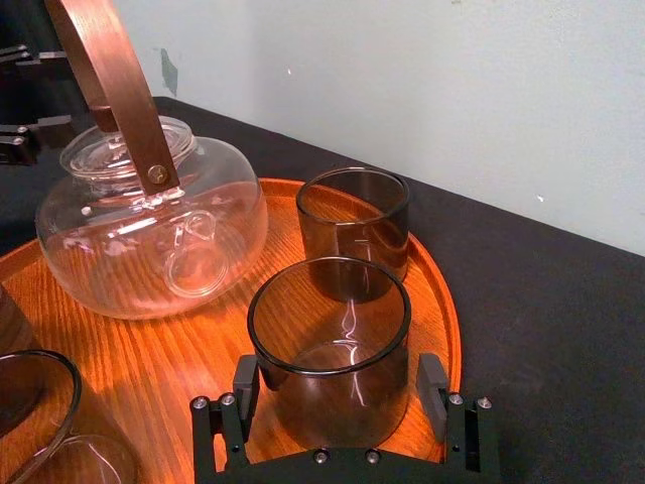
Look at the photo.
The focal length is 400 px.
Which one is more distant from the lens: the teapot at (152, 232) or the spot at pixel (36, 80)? The spot at pixel (36, 80)
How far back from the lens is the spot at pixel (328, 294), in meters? 0.198 m
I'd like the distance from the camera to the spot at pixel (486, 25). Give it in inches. 10.8 in
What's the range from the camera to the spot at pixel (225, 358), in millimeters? 219 mm
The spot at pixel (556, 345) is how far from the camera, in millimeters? 208 mm
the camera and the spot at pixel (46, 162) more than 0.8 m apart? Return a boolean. False
